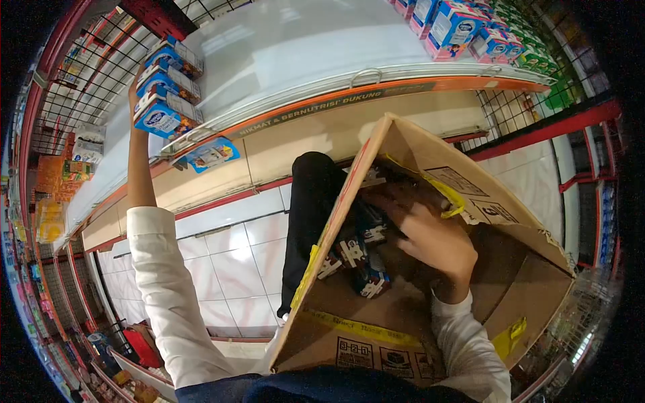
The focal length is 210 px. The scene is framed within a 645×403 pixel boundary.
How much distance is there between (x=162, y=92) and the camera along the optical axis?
0.583 ft

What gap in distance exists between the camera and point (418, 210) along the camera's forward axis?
20.3 cm

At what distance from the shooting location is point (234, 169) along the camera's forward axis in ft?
2.093

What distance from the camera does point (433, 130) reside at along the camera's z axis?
58.8cm

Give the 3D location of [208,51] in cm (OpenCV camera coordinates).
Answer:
(-20.6, -28.7, 27.0)

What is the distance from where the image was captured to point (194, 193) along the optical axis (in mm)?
671

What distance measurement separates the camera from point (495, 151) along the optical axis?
0.684 metres

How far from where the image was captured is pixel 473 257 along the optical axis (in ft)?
0.600

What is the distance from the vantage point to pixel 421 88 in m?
0.259

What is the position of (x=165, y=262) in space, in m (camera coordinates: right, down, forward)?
(-0.215, 0.085, 0.226)

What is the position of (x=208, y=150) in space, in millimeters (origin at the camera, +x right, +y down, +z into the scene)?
(-184, -88, 306)

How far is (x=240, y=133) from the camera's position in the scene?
294 millimetres

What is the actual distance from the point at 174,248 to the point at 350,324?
0.913 ft
